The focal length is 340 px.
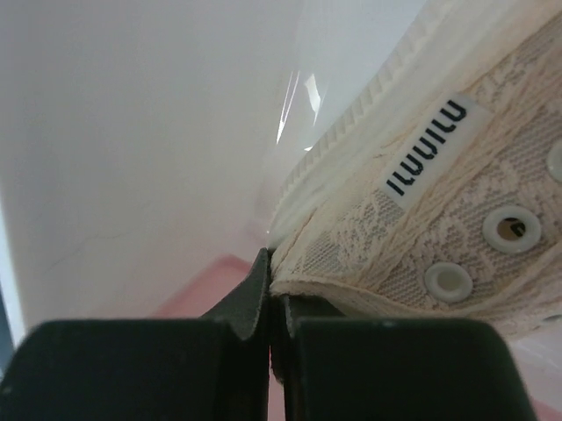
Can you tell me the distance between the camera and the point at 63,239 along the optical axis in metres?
0.107

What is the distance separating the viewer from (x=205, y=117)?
6.14 inches

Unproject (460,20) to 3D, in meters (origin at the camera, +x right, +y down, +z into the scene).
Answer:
(0.038, -0.040, 0.071)

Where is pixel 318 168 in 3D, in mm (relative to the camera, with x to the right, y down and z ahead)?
(11, -12, 100)

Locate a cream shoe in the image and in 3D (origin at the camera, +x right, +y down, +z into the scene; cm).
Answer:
[421, 219], at (3.3, 0.2, 7.8)

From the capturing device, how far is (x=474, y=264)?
0.252ft

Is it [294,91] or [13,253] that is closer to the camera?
[13,253]

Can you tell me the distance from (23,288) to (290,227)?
0.083m

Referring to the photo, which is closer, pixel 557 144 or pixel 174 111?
pixel 557 144

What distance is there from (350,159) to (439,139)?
2.2 centimetres

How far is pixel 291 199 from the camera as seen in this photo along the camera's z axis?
0.362 ft

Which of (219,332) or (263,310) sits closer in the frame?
(219,332)

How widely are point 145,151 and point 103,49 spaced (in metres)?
0.040

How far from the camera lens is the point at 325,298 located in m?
0.093

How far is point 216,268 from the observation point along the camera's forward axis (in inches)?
9.42

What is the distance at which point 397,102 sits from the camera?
7.9cm

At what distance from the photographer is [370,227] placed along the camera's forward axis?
83mm

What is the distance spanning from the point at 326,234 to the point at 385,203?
0.018 m
